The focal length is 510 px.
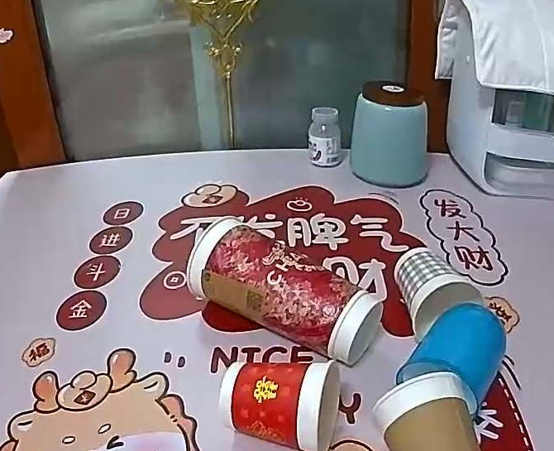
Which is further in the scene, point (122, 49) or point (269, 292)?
point (122, 49)

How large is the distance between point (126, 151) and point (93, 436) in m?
0.63

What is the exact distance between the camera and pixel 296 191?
0.72m

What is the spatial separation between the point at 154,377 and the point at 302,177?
0.42 metres

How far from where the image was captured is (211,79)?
0.85 meters

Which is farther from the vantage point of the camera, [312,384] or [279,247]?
[279,247]

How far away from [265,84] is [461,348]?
61.0cm

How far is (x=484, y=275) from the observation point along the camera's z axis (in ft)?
1.83

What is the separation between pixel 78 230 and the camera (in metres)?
0.66

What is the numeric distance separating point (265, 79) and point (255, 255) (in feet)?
1.59

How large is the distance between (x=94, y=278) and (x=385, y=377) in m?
0.34

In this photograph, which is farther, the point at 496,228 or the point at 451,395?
the point at 496,228

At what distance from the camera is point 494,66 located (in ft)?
1.98

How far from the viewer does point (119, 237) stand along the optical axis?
0.63 m

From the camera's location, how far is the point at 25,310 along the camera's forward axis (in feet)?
1.69

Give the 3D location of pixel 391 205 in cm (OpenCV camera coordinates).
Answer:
(15.7, -3.1, 69.2)

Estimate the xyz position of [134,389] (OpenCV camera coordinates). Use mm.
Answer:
(-126, 141, 418)

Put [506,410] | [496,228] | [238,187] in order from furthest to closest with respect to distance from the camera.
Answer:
[238,187] > [496,228] > [506,410]

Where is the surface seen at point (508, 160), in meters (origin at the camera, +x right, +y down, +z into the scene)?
(0.339, -0.110, 0.695)

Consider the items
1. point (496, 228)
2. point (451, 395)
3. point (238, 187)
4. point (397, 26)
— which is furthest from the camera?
point (397, 26)

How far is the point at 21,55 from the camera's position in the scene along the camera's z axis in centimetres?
76.6

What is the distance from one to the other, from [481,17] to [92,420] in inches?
25.51

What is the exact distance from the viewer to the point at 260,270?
0.45 meters
